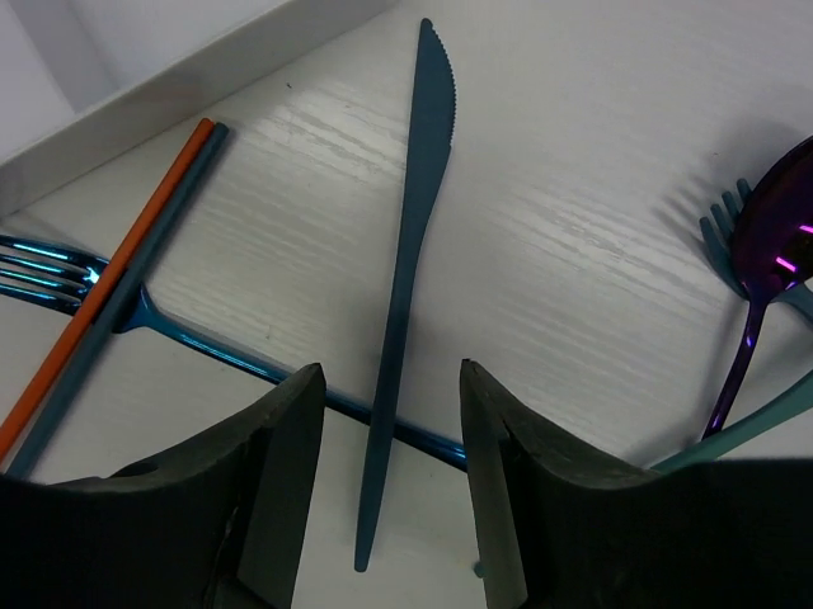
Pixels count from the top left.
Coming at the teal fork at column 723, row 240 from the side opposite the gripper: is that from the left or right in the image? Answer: Right.
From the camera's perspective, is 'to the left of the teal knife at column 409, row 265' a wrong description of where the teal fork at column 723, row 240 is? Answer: Yes.
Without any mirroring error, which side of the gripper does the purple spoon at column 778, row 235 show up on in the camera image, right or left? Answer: Right.
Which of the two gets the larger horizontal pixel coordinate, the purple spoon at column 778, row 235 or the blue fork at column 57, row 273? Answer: The purple spoon.
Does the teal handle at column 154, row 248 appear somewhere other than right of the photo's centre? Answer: Yes.
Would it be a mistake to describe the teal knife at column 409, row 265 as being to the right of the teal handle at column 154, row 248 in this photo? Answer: No.
